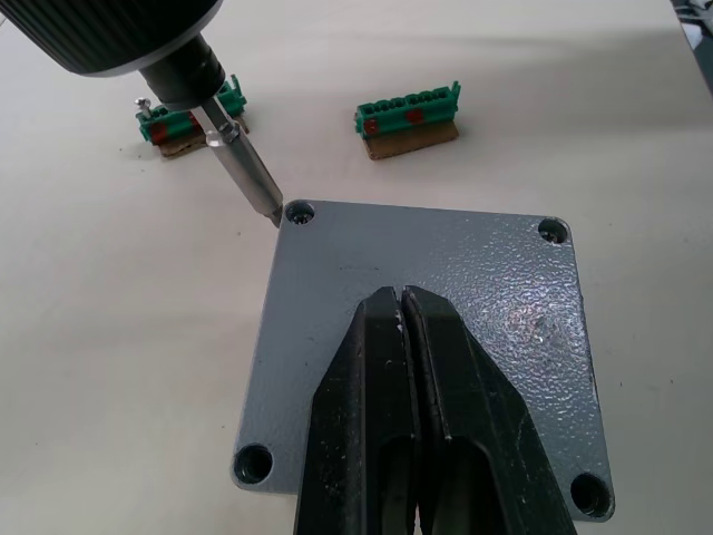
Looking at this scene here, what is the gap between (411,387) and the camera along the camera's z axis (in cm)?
6.5

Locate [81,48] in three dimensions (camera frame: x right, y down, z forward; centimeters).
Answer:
(-5.1, -4.0, 8.0)

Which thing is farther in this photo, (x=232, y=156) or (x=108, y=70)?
(x=232, y=156)

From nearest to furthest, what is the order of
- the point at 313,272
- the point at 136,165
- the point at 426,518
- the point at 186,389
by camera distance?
1. the point at 426,518
2. the point at 313,272
3. the point at 186,389
4. the point at 136,165

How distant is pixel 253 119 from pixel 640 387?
186 mm

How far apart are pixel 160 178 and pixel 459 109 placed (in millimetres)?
139

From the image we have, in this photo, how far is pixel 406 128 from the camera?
0.191m

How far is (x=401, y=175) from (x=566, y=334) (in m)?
0.108

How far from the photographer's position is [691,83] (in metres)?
0.211

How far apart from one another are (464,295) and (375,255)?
0.023 metres

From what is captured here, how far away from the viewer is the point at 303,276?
0.350ft

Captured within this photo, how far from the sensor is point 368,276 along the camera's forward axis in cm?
10.5

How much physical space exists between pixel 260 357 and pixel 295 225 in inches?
1.45

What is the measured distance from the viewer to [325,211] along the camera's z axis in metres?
0.119

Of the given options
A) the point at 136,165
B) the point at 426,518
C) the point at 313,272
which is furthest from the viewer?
the point at 136,165

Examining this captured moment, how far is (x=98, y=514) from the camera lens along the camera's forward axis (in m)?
0.119

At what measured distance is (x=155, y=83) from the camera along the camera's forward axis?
91 mm

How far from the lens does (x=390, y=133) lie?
0.192m

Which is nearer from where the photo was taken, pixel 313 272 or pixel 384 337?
pixel 384 337

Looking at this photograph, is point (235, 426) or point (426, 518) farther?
point (235, 426)

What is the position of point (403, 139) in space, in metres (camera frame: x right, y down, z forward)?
(0.021, -0.055, 0.192)

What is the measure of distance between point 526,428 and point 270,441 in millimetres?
49

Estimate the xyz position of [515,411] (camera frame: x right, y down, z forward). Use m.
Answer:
(0.023, 0.021, 0.063)
